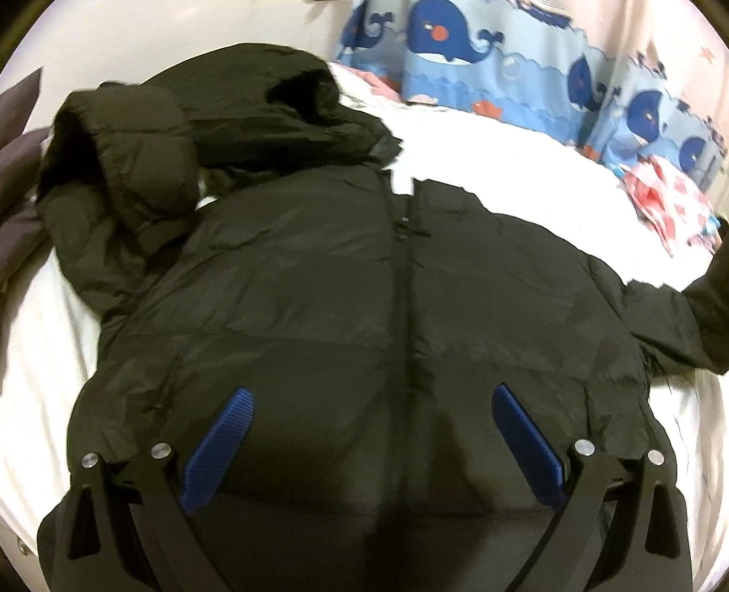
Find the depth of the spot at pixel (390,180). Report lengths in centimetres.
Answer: Close to 39.5 centimetres.
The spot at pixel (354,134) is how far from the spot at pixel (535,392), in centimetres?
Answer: Somewhere around 39.4 centimetres.
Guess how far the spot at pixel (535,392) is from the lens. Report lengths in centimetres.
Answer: The depth is 16.0 centimetres.
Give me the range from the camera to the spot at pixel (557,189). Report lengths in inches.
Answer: Maybe 19.5 inches.
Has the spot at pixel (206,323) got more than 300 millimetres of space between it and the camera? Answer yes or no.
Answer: no
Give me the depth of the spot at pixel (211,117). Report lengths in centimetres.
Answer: Roughly 31.0 centimetres from the viewpoint.
